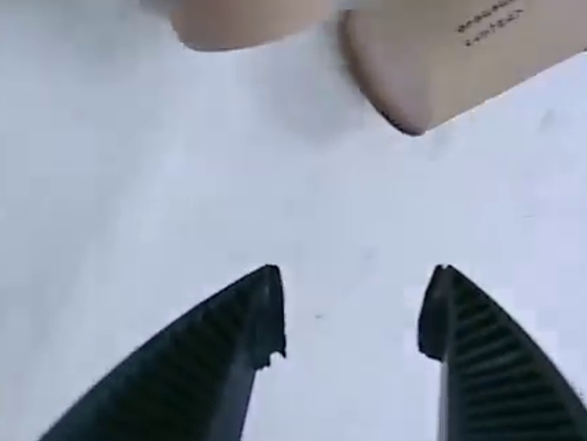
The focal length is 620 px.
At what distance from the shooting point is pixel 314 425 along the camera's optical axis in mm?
295

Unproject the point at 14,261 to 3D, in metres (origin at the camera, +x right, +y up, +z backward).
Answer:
(-0.090, -0.013, -0.206)

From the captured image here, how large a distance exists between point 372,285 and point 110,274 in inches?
4.88

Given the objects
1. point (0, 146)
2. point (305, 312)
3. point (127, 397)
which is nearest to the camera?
point (127, 397)

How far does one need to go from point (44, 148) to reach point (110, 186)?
0.082 ft

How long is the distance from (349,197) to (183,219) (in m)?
0.077

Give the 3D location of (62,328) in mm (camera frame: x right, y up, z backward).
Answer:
(-80, -37, -220)

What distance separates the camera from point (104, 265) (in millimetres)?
222

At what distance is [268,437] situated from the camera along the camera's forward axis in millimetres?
282

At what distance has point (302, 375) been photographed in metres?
0.283

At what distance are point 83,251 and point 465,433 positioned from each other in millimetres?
163

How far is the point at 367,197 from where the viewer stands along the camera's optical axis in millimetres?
278

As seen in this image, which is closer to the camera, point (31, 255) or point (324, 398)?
point (31, 255)

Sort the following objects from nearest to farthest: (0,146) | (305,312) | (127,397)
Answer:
1. (127,397)
2. (0,146)
3. (305,312)

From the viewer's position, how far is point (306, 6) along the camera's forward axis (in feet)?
0.582

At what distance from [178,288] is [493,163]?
0.174 meters

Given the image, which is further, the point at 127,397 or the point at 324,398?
the point at 324,398

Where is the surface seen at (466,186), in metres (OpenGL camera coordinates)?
(0.086, 0.017, -0.310)

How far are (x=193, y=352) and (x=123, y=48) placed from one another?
0.133 meters

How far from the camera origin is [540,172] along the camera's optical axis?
0.339 meters

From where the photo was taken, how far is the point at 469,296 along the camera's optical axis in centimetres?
12.1

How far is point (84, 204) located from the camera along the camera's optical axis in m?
0.214
